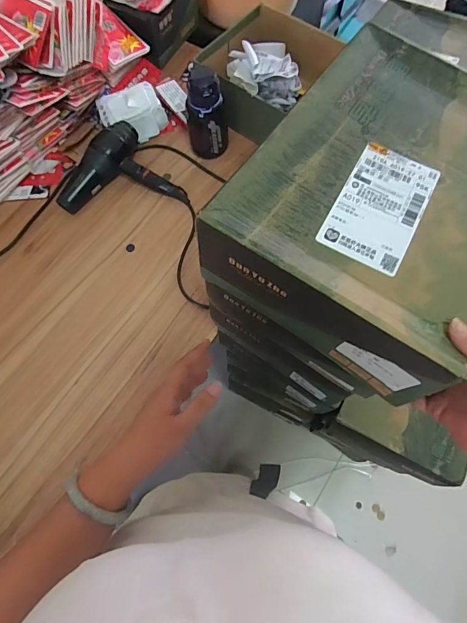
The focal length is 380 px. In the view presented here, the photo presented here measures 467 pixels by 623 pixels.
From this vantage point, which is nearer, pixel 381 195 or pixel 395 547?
pixel 381 195

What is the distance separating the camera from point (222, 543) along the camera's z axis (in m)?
0.269

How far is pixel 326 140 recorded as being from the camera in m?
0.373

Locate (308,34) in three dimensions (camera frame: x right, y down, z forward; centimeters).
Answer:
(18.9, -69.6, 94.3)

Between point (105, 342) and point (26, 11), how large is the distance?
678 millimetres

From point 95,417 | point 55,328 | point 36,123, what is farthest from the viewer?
point 36,123

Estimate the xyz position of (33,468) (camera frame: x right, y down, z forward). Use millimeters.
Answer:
(-352, 276, 667)

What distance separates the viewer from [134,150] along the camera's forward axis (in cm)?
91.0

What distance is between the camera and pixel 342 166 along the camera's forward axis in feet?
1.201

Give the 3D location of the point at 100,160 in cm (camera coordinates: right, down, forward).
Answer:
(-29.5, -33.5, 82.7)

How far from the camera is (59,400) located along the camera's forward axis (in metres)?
0.709

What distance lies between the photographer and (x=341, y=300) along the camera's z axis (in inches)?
12.12

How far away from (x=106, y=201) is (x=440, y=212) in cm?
72.8

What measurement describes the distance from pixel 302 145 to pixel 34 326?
64.9 centimetres

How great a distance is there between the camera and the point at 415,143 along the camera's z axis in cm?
37.9

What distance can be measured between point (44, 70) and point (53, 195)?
256 millimetres

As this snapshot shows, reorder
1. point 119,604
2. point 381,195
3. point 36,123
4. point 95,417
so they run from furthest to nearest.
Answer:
point 36,123 → point 95,417 → point 381,195 → point 119,604

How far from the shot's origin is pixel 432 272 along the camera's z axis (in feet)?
1.077

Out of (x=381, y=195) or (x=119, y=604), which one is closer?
(x=119, y=604)

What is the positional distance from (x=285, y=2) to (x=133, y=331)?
3.510 ft

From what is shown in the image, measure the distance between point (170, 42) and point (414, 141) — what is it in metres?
0.905

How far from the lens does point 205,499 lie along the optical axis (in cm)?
39.9

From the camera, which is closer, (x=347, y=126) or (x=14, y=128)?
(x=347, y=126)
